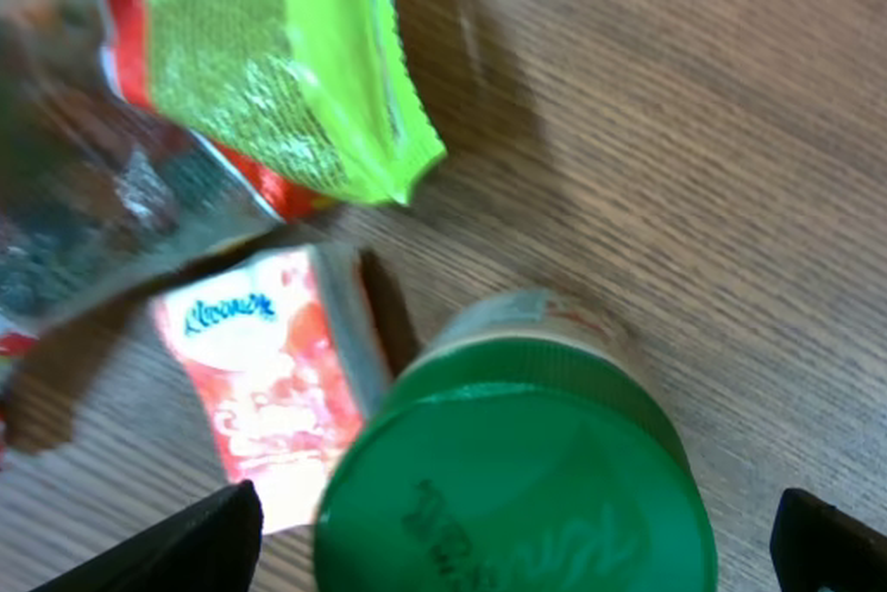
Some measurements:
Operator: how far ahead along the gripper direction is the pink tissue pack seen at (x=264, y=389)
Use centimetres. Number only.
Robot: 5.1
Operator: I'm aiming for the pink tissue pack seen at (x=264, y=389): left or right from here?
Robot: left
